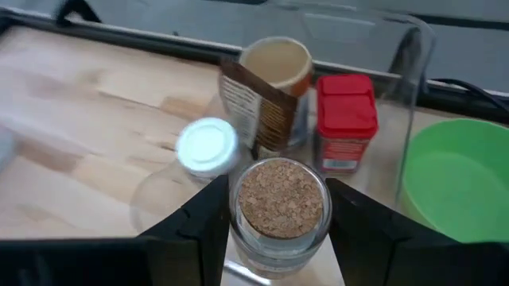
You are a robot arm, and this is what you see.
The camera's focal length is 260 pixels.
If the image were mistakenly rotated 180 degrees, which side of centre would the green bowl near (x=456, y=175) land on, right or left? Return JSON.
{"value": "left"}
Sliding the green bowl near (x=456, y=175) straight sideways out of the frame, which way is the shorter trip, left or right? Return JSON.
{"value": "right"}
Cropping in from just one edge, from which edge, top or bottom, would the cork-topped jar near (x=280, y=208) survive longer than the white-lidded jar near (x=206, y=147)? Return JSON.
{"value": "top"}
